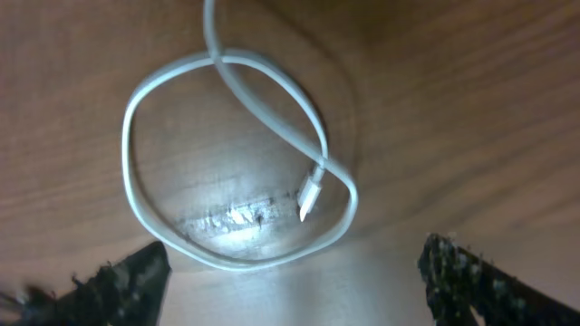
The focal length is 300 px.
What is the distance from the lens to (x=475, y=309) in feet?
0.233

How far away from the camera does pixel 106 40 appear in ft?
0.435

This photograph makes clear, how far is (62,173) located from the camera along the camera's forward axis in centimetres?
15.7

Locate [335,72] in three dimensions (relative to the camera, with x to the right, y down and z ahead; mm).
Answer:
(23, -42, 138)

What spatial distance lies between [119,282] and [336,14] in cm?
12.7

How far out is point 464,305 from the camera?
80 millimetres

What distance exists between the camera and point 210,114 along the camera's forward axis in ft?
0.477

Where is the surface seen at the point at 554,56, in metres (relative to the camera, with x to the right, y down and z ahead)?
(0.124, -0.049, 0.135)

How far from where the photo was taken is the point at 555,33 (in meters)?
0.131

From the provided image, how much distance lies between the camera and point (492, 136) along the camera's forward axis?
0.149m

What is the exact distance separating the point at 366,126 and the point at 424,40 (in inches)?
1.82

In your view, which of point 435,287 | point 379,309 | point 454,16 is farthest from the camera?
point 379,309

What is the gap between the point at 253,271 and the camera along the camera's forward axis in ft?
0.596

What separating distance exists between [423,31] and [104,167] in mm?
172

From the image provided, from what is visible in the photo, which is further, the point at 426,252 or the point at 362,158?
the point at 362,158

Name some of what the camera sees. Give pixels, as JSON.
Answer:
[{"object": "white cable", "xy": [129, 172]}]

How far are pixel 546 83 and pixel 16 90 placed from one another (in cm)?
25.5

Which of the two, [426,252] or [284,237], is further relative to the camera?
[284,237]
